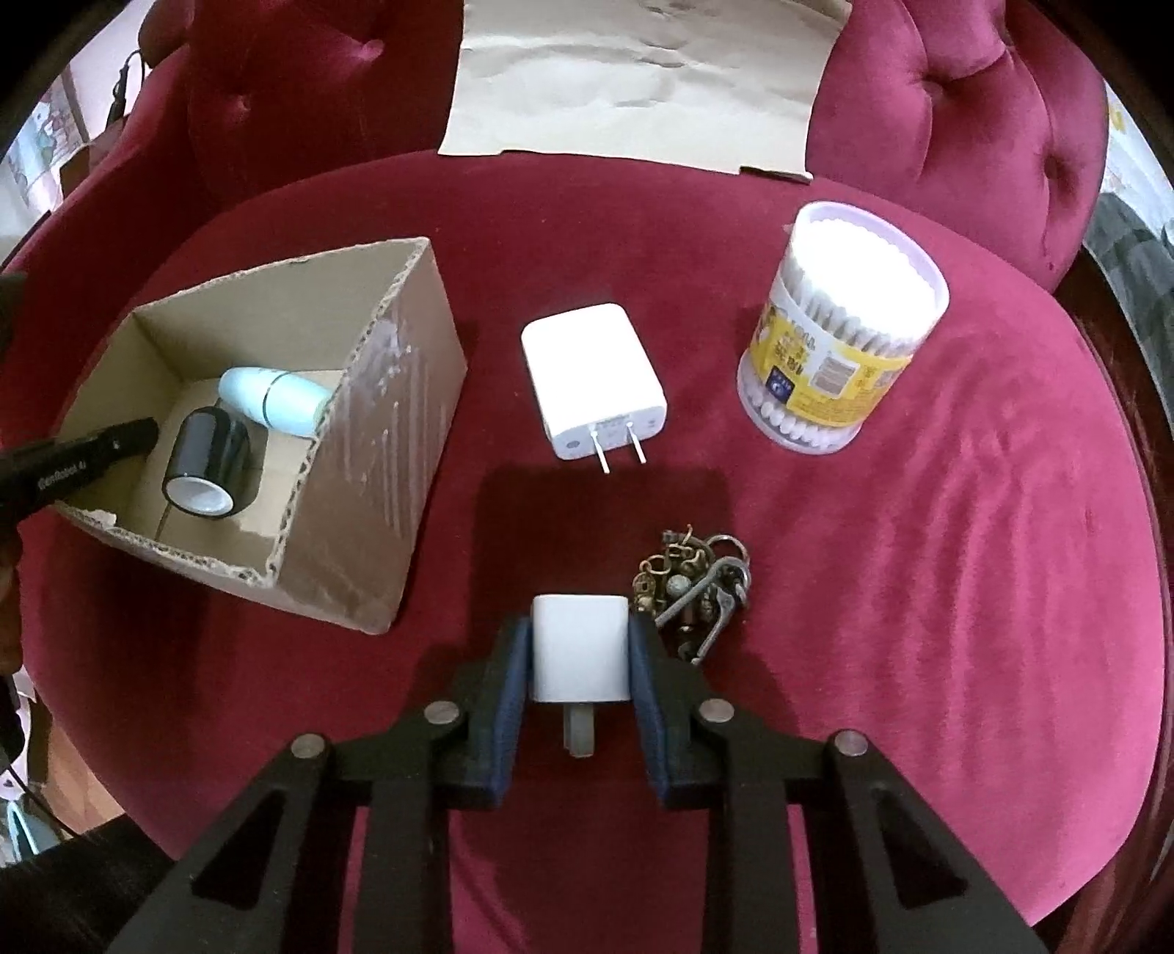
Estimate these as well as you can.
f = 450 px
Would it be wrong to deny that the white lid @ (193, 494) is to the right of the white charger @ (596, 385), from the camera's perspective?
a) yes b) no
b
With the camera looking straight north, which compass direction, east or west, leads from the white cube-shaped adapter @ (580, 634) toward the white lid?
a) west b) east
a
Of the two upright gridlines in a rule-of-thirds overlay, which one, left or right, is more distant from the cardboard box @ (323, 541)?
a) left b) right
b
